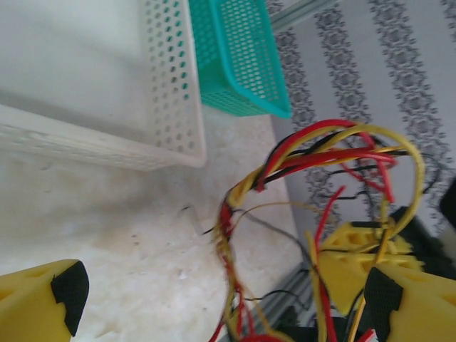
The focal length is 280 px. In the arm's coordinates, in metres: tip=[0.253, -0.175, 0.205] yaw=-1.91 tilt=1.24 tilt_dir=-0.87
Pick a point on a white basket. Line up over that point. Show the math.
White basket: pixel (100, 89)
Where the gripper would land: left of the image
Error right in the image ≈ 0.028 m
Error up in the image ≈ 0.211 m
Image right, in the arm's axes = (cos(yaw), sin(yaw)) = (cos(-1.91), sin(-1.91)) = (-0.333, -0.943)
Image up, in the arm's axes = (-sin(yaw), cos(yaw)) = (0.943, -0.333)
Move = error right × image right + error up × image up = 0.028 × (-0.333, -0.943) + 0.211 × (0.943, -0.333) = (0.190, -0.097) m
Target = tip + move = (0.253, -0.175) + (0.190, -0.097) = (0.443, -0.272) m
Distance to move = √(0.190² + (-0.097)²) = 0.213 m
Lined up to begin with (within 0.02 m)? 0.213 ≥ 0.02, so no
